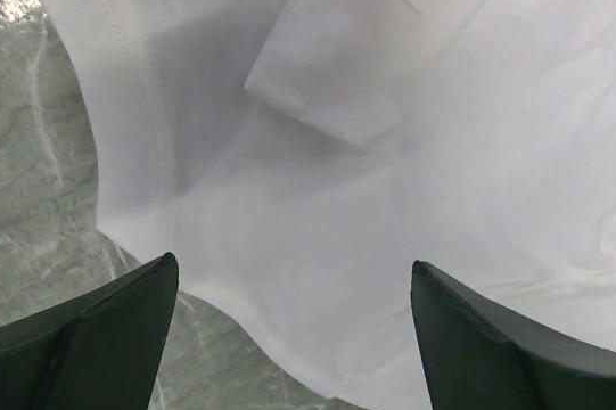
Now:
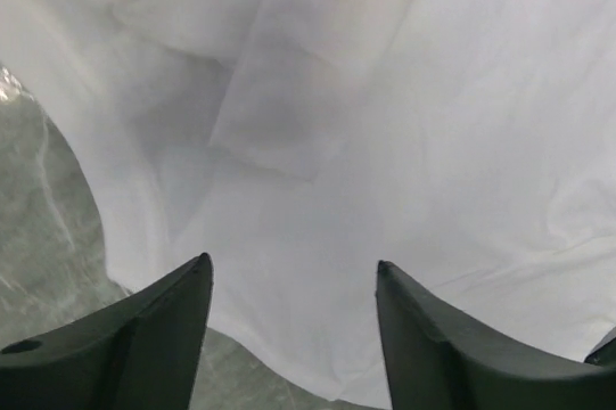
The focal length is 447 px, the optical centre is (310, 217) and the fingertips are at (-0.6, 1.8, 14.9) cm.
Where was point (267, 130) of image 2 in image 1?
[318, 78]
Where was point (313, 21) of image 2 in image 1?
out of view
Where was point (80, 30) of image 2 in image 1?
out of view
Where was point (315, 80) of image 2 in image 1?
[389, 23]
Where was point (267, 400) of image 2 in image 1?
[257, 387]
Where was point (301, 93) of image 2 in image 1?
[368, 38]
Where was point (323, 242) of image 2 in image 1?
[357, 225]
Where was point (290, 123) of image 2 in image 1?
[348, 73]
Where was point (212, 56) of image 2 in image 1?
out of view
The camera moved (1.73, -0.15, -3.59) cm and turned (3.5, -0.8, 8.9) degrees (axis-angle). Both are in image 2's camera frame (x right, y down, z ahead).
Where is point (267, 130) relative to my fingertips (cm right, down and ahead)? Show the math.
In image 1: (318, 78)
Lens distortion: small
Corrected for the turn = (318, 78) rotated by (-3.5, 0.8, -8.9) degrees = (305, 107)
Shift in x = 305 - 267 = 38 px
Pixels from centre = 305 - 310 = -5 px
Depth = (focal length · move right - pixels from centre · move ahead) / shift = (447 · 1.73 - (-5) · (-3.59)) / 38 = (773.31 - 17.95) / 38 = 755.36 / 38 = 19.9 cm
Right of the camera = (x - centre x) · depth / focal length = (267 - 310) · 19.9 / 447 = -1.9 cm
Down from the camera = (y - centre y) · depth / focal length = (130 - 217) · 19.9 / 447 = -3.9 cm
From the fingertips = (right, down, depth) - fingertips = (-1.9, -3.9, 19.9) - (-0.6, 1.8, 14.9) = (-1.3, -5.7, 5.0) cm
Would the fingertips close on that exact spot? no
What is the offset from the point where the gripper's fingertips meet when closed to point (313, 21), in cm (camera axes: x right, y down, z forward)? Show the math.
In image 1: out of view, so can't triangulate
Depth ≈ 19.4 cm
Right of the camera = (x - centre x) · depth / focal length = (313 - 310) · 19.4 / 447 = 0.1 cm
Down from the camera = (y - centre y) · depth / focal length = (21 - 217) · 19.4 / 447 = -8.5 cm
From the fingertips = (right, down, depth) - fingertips = (0.1, -8.5, 19.4) - (-0.6, 1.8, 14.9) = (0.7, -10.3, 4.5) cm
Would the fingertips close on that exact spot? no
